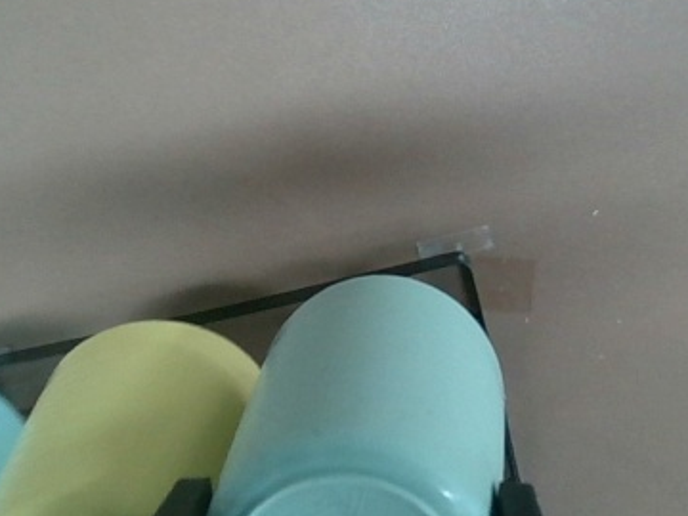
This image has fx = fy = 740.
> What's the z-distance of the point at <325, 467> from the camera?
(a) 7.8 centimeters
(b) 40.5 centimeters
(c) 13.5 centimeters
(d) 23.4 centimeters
c
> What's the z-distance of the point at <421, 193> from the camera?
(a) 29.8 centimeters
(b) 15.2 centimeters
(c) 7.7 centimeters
a
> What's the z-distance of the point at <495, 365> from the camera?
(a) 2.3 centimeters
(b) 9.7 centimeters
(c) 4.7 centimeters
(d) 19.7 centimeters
d
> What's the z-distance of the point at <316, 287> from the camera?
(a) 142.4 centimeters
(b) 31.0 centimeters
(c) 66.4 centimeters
b
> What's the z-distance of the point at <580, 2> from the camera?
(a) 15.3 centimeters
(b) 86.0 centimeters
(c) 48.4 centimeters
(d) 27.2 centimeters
d
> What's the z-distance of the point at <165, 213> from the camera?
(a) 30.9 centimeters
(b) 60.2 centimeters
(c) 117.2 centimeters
a
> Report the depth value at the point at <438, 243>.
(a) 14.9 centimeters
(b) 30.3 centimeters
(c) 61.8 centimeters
b
